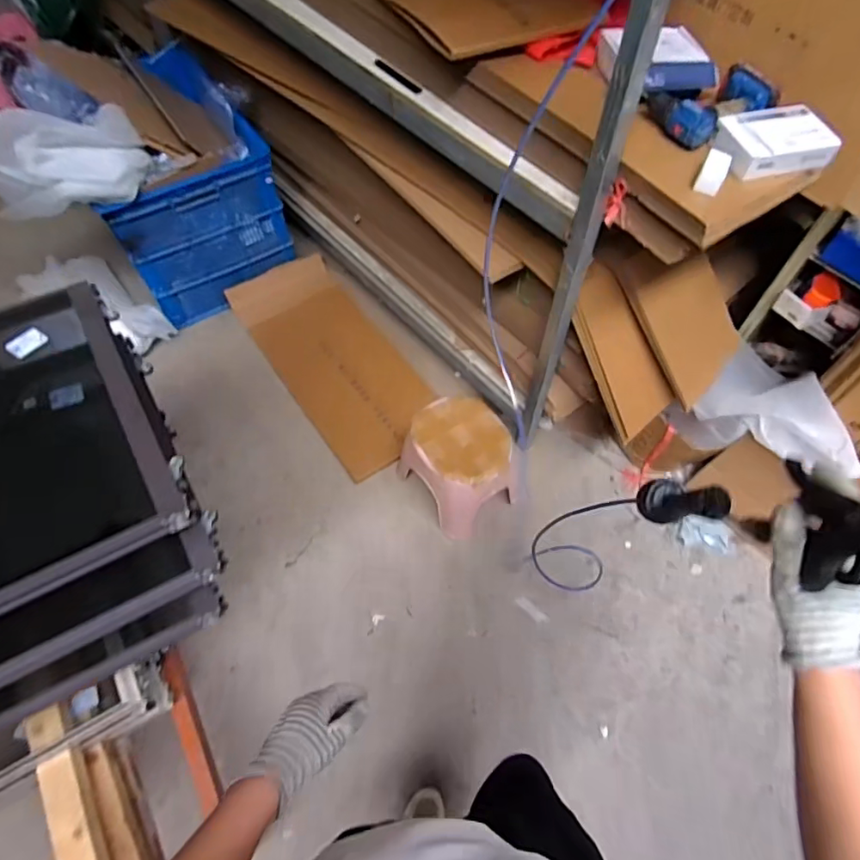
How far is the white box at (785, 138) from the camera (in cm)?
98.5
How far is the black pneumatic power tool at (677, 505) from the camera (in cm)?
72.8
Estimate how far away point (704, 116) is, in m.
0.98
